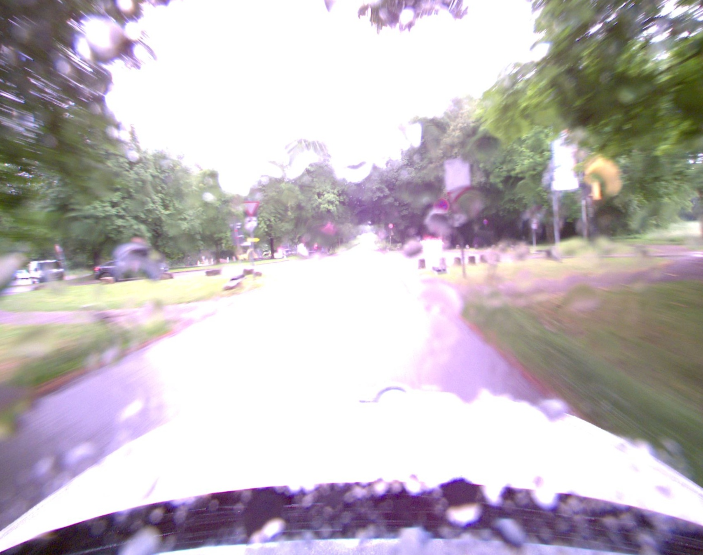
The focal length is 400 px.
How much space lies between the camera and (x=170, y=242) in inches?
1688

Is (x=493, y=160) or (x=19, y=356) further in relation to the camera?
(x=493, y=160)

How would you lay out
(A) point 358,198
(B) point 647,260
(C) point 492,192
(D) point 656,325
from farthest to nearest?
1. (A) point 358,198
2. (C) point 492,192
3. (B) point 647,260
4. (D) point 656,325

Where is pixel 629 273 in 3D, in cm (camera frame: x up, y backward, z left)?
(13, -1226, -877)

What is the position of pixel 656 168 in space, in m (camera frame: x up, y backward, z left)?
(7.82, -27.63, -22.26)

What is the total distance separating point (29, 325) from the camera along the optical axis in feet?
39.3

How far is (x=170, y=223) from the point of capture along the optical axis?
42790mm

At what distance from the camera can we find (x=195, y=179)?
163ft

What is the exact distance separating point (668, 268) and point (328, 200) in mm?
40390

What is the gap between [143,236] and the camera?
38.8 metres

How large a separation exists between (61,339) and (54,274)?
1457 inches

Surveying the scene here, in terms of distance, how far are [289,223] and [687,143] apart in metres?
44.3

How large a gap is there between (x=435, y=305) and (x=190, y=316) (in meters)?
6.14

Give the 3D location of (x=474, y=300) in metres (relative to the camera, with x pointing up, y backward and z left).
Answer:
(-0.42, -7.87, -2.45)

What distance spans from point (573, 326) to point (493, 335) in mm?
2633

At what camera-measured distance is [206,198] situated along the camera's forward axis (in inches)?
1801

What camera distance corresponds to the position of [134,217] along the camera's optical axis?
38.8 meters

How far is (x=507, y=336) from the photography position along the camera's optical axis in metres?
5.37

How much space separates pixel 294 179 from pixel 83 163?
4734 cm

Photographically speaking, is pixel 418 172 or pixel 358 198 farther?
pixel 358 198

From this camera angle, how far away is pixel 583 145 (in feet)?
42.0

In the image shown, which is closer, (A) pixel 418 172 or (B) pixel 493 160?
(B) pixel 493 160

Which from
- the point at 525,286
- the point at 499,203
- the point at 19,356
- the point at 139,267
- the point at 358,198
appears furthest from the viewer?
the point at 358,198
